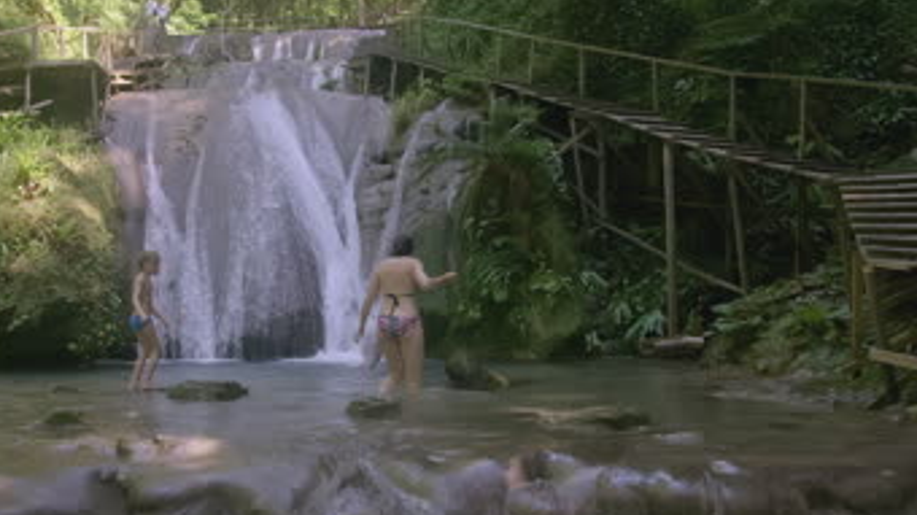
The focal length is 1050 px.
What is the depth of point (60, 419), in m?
8.742
